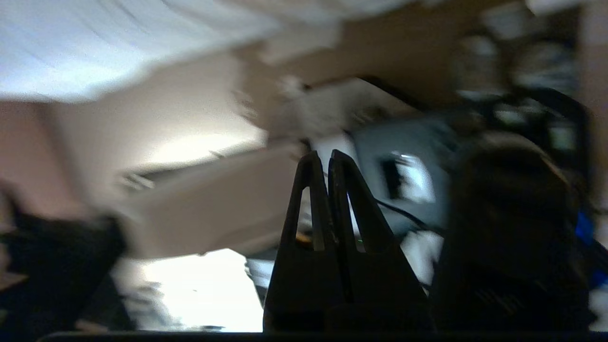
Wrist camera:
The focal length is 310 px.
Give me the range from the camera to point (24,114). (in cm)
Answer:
167.7 cm
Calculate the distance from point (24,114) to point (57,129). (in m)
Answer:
0.171 m
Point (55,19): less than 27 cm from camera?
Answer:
Nope
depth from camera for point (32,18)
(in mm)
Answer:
554 mm
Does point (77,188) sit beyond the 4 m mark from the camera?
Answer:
Nope
